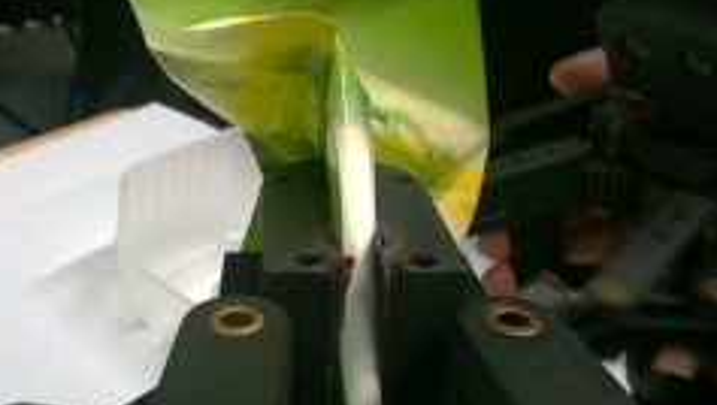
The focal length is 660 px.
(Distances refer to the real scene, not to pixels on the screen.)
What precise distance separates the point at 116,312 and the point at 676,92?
33.6 centimetres

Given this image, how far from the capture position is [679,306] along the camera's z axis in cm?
16.3

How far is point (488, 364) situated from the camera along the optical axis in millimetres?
69

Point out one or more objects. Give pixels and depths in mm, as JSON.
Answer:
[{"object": "ribbed tray", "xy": [170, 210], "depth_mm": 428}]

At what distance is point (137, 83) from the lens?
4.825 feet

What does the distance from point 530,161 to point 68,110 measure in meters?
1.89

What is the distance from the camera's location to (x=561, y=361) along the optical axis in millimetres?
70

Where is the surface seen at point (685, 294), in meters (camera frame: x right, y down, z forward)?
(0.076, 0.022, 0.165)

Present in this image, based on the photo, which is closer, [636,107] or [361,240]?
[361,240]

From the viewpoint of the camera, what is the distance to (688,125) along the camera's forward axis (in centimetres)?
20.7

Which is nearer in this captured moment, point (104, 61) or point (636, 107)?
point (636, 107)

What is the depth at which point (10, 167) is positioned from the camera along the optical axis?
1.688ft

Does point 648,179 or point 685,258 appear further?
point 648,179

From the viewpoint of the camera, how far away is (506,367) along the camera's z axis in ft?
0.22

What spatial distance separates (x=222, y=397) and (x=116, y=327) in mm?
368

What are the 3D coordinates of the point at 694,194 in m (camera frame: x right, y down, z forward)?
(0.088, -0.002, 0.187)

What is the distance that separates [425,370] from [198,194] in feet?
1.27

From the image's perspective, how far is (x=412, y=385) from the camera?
0.08 meters
